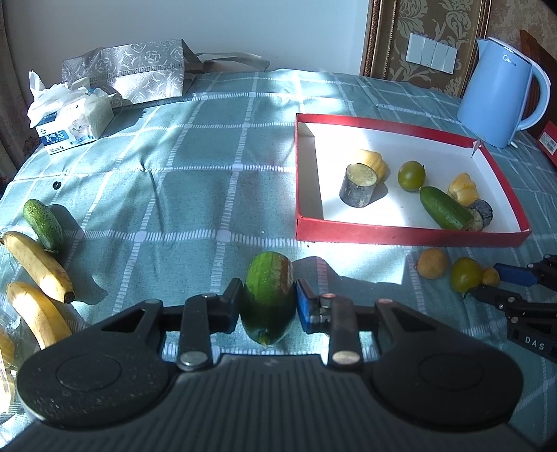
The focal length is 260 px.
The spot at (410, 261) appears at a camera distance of 22 cm.
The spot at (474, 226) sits 23 cm from the camera.
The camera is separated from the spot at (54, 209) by 26 cm.
